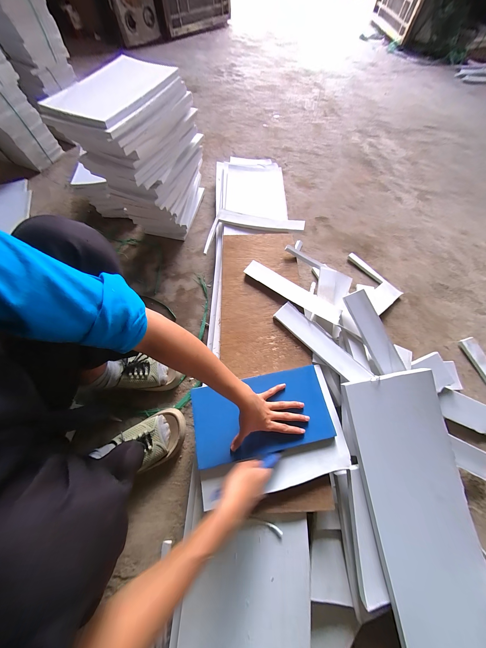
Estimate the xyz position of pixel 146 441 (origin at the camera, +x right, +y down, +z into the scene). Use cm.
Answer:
(-21.0, 25.5, 44.7)

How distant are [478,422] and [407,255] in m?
0.570

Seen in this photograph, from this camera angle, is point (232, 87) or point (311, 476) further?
point (232, 87)

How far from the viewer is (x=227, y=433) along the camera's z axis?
1.373 feet

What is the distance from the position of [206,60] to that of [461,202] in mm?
1799

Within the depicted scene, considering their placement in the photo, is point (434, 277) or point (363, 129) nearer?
point (434, 277)

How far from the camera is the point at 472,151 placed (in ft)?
3.554

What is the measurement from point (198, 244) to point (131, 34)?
6.136ft

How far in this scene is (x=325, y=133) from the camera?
109.7 centimetres

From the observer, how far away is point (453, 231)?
0.850 meters

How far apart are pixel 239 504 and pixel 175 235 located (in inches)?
30.99

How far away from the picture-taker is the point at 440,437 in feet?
1.516

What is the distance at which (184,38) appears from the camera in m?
1.495

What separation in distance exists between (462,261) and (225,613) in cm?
119.7

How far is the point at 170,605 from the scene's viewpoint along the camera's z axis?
21.0cm

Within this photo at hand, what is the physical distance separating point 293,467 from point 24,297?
1.570 feet

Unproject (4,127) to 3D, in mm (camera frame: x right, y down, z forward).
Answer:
(-873, -718, 755)

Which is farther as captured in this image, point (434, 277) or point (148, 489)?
point (434, 277)

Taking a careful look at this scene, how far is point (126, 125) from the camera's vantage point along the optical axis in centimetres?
41.9

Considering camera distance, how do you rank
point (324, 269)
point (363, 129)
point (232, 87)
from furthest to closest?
point (232, 87), point (363, 129), point (324, 269)

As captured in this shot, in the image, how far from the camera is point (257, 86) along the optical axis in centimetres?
132.3

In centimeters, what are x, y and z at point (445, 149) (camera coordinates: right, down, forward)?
(107.7, -93.1, 109.7)

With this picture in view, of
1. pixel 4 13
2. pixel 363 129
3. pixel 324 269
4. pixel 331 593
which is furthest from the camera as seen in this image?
pixel 363 129
